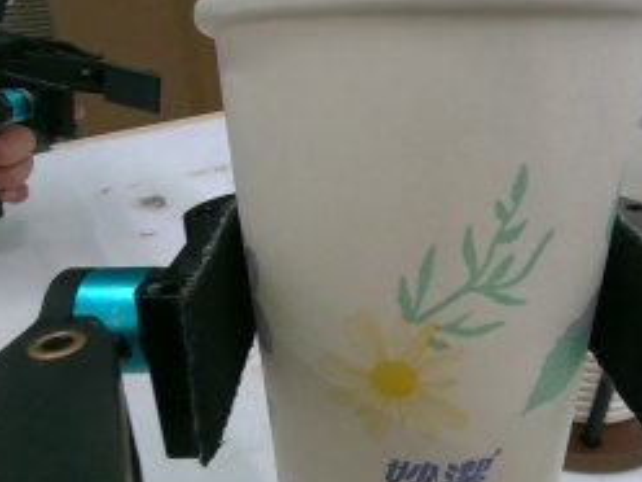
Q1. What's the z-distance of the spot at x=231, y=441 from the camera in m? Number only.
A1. 0.244

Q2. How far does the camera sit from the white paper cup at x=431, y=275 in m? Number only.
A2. 0.069

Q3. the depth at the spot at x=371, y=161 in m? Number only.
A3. 0.066

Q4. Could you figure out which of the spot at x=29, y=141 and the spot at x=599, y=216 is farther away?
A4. spot at x=29, y=141

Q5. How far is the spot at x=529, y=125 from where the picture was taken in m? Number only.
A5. 0.064

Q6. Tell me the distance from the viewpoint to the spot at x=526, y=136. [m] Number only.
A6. 0.064

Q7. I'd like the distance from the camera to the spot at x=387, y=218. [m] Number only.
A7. 0.067

